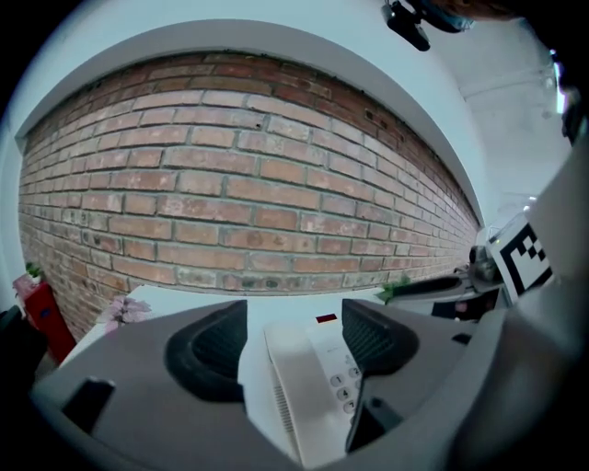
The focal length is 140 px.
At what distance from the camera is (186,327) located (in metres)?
0.04

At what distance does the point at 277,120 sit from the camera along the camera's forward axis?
289 millimetres

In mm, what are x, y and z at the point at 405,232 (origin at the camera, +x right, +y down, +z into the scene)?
(453, -8, 485)

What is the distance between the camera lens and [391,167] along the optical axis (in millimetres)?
413

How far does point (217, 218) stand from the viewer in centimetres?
29.0

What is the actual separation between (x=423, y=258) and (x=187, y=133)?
1070 mm

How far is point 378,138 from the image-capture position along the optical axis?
379 millimetres

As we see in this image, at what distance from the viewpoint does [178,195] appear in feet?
0.83

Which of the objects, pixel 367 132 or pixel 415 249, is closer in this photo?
pixel 367 132

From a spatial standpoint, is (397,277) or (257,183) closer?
(257,183)

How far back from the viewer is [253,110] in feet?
0.88

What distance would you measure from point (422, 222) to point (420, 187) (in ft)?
0.55

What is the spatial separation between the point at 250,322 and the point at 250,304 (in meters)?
0.06

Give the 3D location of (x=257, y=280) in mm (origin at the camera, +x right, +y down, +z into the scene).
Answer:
(-97, 118, 339)

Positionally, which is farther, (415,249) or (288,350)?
(415,249)

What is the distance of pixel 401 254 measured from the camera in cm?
49.9

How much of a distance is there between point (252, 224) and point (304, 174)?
6.92 inches

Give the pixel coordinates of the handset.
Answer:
[294, 386]
